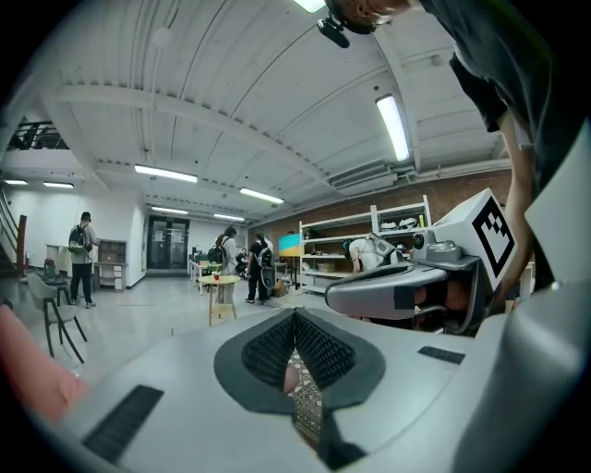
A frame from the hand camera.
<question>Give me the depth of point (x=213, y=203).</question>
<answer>Roughly 467.1cm</answer>
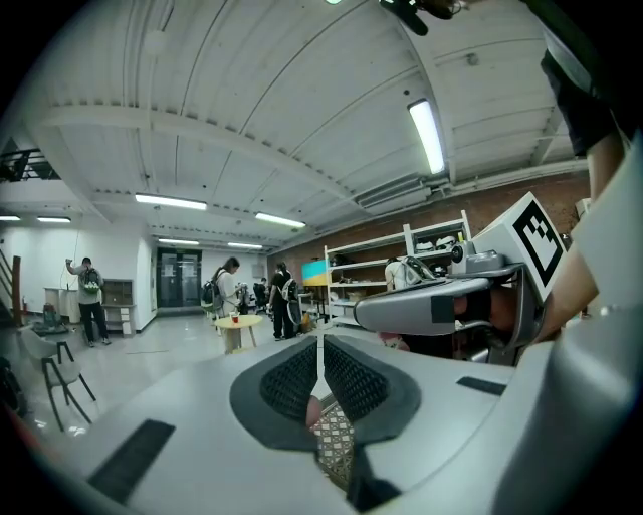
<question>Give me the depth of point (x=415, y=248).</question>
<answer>Roughly 248.8cm</answer>
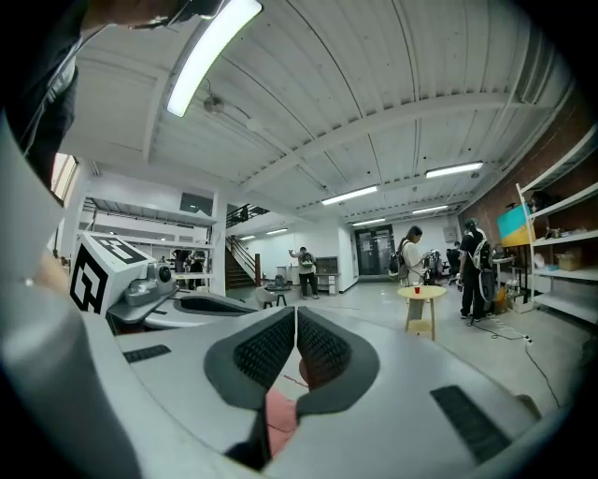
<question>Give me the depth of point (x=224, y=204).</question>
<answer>Roughly 261.7cm</answer>
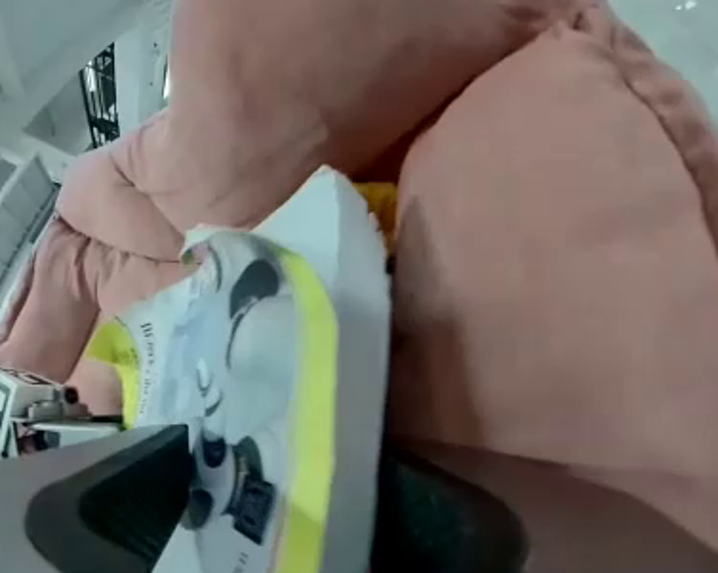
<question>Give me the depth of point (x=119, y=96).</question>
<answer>Roughly 319.7cm</answer>
